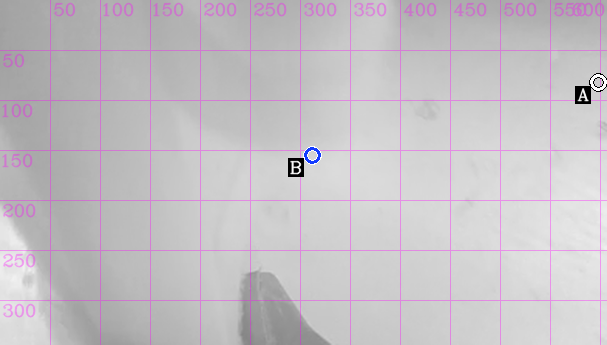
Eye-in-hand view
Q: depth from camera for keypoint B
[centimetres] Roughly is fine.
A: About 16 centimeters.
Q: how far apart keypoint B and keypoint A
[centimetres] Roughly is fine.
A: About 7 centimeters.
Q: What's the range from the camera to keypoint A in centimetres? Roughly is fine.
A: About 17 centimeters.
